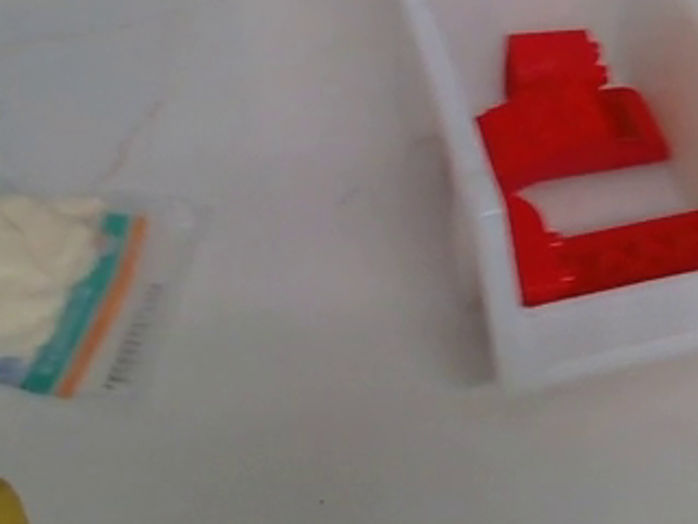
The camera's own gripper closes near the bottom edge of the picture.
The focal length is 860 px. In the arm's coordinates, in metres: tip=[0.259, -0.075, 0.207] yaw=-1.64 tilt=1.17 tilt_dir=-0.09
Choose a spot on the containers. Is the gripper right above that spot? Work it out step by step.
Containers: at (633, 329)
Going straight down, the gripper lands: below the picture
Gap right in the picture: about 0.068 m
Gap up in the picture: about 0.125 m
Picture right, in the arm's axes = (cos(yaw), sin(yaw)) = (cos(-1.64), sin(-1.64)) = (-0.069, -0.998)
Picture up, in the arm's axes = (-sin(yaw), cos(yaw)) = (0.998, -0.069)
Move = gap right * picture right + gap up * picture up = 0.068 * (-0.069, -0.998) + 0.125 * (0.998, -0.069) = (0.120, -0.076) m
Target = tip + move = (0.259, -0.075) + (0.120, -0.076) = (0.379, -0.151) m
Length of the move = sqrt(0.120^2 + (-0.076)^2) = 0.142 m
Lined up (within 0.02 m)? 0.142 >= 0.02, so no
